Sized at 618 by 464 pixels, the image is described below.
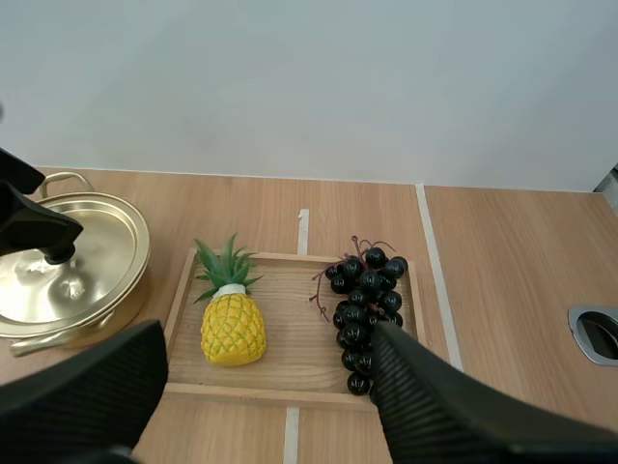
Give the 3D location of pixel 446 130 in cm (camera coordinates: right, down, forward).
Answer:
(16.7, -13.3, 46.8)

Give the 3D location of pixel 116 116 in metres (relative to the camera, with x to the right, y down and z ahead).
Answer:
(-0.248, -0.150, 0.468)

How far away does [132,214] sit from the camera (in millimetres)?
396

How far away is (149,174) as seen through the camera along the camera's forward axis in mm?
539

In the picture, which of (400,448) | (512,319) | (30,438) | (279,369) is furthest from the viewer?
(512,319)

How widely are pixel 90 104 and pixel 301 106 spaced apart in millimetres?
261

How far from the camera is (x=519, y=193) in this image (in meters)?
0.534

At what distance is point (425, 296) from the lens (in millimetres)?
428

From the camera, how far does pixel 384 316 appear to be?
36.6cm

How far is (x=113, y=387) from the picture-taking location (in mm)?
87

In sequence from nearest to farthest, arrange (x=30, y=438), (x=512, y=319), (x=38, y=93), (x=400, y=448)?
(x=30, y=438), (x=400, y=448), (x=512, y=319), (x=38, y=93)

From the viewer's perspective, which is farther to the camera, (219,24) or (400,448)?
(219,24)

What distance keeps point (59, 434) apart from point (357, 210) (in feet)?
1.495

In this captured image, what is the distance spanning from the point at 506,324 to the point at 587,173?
0.272m

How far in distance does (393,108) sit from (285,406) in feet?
1.145

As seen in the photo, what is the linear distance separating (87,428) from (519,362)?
0.411 m

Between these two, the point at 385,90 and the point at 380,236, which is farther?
the point at 380,236

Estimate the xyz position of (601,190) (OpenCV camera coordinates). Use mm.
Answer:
(419, -65, 539)

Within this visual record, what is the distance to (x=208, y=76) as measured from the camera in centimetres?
42.2

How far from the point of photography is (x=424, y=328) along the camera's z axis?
40.4cm

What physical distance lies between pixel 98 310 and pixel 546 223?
1.764 feet

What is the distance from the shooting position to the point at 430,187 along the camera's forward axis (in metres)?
0.538

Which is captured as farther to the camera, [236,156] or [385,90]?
[236,156]
